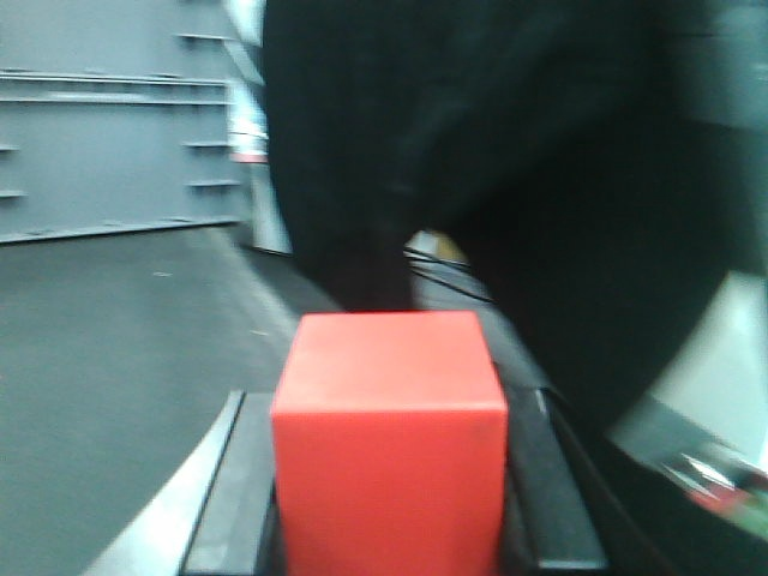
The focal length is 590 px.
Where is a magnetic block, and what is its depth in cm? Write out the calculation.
Position in the image: (390, 438)
Edge pixels: (274, 443), (507, 443)
Span in pixels = 507 - 274 = 233 px
Physical span ≈ 3.3 cm
Distance from the camera = focal length × physical span / span in pixels = 590 × 3.3 / 233 = 8.4 cm
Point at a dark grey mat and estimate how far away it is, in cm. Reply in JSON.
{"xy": [108, 348], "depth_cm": 66.3}
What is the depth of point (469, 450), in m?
0.09
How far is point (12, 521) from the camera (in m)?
0.40
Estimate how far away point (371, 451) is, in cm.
8.2
